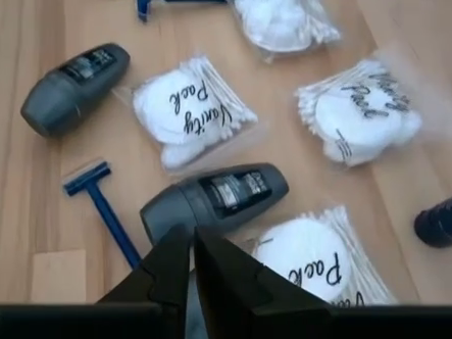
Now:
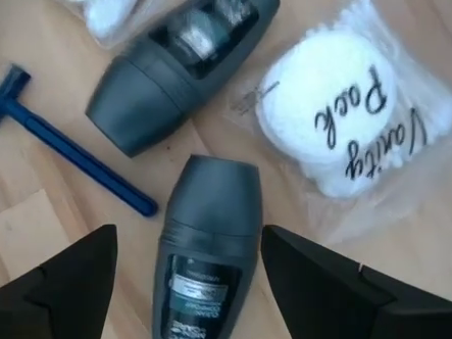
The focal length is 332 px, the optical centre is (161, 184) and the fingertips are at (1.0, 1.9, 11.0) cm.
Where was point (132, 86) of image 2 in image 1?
[177, 206]
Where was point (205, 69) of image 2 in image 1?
[227, 214]
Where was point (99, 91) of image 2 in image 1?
[155, 200]
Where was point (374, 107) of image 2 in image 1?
[332, 280]
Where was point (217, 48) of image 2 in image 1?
[238, 203]
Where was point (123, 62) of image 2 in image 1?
[176, 189]
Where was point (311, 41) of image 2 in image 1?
[302, 222]
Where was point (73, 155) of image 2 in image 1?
[119, 236]
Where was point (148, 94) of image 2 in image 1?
[185, 216]
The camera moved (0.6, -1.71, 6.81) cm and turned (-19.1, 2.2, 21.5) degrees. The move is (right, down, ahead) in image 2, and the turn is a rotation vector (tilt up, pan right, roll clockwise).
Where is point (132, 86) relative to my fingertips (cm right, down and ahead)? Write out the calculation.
Same point in image 1: (177, 206)
Lens distortion: small
Without the rotation = (177, 206) rotated by (19.1, -2.2, -21.5) degrees = (151, 90)
Parallax in x = 151 - 132 = 19 px
Pixels from centre = 151 - 161 = -10 px
Depth = (focal length * move right - pixels from centre * move ahead) / parallax = (332 * 0.6 - (-10) * 6.81) / 19 = (199.2 - (-68.1)) / 19 = 267.3 / 19 = 14.1 cm
Right of the camera = (x - centre x) * depth / focal length = (132 - 161) * 14.1 / 332 = -1.2 cm
Down from the camera = (y - centre y) * depth / focal length = (86 - 184) * 14.1 / 332 = -4.2 cm
From the fingertips = (right, down, depth) - fingertips = (-1.2, -4.2, 14.1) - (1.0, 1.9, 11.0) = (-2.2, -6.1, 3.1) cm
Is that point where the fingertips would close? no
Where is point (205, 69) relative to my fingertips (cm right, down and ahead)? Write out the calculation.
Same point in image 1: (227, 214)
Lens distortion: small, but the parallax is too slight for a reliable depth
Depth by eye ≈ 14.7 cm
Right of the camera = (x - centre x) * depth / focal length = (205 - 161) * 14.7 / 332 = 1.9 cm
Down from the camera = (y - centre y) * depth / focal length = (69 - 184) * 14.7 / 332 = -5.1 cm
From the fingertips = (right, down, depth) - fingertips = (1.9, -5.1, 14.7) - (1.0, 1.9, 11.0) = (0.9, -7.0, 3.7) cm
Is that point where the fingertips would close? no
